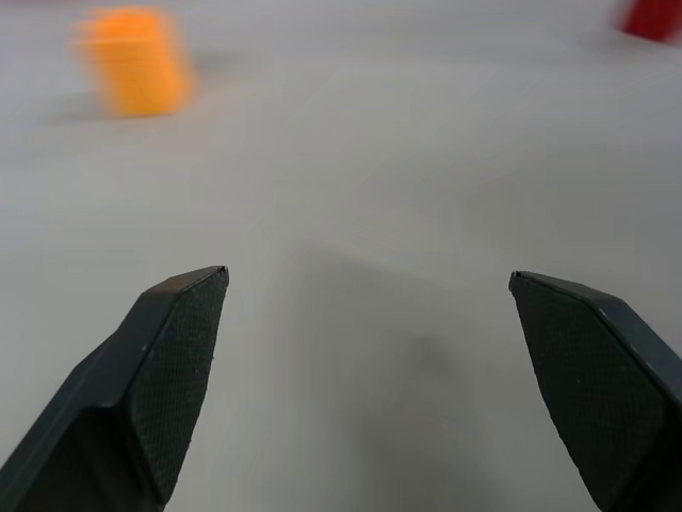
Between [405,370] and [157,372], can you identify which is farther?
[405,370]

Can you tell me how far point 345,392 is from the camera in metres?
0.106

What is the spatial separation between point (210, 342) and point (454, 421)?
56 millimetres

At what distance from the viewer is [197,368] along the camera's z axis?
0.259 feet

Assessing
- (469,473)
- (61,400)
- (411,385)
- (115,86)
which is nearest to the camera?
(61,400)

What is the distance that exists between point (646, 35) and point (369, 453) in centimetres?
24.3

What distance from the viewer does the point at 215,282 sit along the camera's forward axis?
3.66 inches

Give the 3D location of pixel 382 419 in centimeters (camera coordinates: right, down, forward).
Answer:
(1.0, 3.9, 10.0)

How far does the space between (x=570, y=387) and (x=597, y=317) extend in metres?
0.014

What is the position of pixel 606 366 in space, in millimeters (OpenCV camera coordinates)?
(42, 17, 66)

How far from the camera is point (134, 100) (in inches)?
8.18

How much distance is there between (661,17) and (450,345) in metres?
0.221

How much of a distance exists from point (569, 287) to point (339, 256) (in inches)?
2.77

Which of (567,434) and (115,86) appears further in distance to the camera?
(115,86)

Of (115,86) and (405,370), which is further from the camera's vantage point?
(115,86)

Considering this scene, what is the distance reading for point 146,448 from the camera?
6.0cm

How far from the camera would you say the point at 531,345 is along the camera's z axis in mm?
90

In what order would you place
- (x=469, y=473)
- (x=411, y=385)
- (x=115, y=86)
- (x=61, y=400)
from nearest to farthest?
1. (x=61, y=400)
2. (x=469, y=473)
3. (x=411, y=385)
4. (x=115, y=86)

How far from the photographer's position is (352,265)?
133mm

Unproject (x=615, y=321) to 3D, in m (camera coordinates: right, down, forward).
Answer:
(0.045, 0.011, 0.068)

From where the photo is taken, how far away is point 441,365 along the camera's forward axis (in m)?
0.106

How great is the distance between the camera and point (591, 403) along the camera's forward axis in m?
0.069

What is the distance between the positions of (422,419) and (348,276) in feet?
0.159
